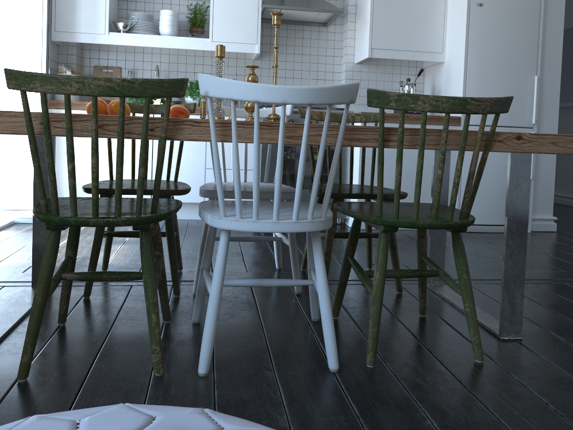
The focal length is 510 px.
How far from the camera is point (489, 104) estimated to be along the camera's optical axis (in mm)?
1467

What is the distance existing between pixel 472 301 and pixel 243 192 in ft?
3.22

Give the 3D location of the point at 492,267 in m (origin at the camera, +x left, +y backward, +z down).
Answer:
(-1.14, -2.85, 0.28)

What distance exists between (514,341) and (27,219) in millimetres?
3168

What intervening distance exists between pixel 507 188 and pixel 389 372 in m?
0.75

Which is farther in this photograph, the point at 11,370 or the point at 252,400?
the point at 11,370

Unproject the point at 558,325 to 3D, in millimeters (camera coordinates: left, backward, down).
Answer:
(-1035, -1994, 415)

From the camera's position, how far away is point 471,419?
1.31m

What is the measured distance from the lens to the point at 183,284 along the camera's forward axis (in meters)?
2.31

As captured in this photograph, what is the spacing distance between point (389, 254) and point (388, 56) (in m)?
1.74

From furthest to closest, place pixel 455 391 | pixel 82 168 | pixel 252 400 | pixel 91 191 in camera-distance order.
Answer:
pixel 82 168
pixel 91 191
pixel 455 391
pixel 252 400

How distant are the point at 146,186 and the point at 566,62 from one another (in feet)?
18.2

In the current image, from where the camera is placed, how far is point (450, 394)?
1.44 m

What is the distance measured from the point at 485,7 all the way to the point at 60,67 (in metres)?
3.24

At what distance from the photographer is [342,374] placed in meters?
1.52

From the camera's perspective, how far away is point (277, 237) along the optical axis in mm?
2382

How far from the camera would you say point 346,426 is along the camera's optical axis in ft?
4.13

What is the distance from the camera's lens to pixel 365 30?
3981 mm

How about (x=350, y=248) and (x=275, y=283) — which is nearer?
(x=275, y=283)

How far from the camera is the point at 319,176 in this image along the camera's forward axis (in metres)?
1.43

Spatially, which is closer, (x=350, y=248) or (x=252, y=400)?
(x=252, y=400)

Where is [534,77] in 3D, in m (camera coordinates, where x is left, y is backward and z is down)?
(-1.90, -3.80, -1.05)

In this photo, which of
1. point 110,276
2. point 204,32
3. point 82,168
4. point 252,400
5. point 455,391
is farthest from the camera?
point 204,32
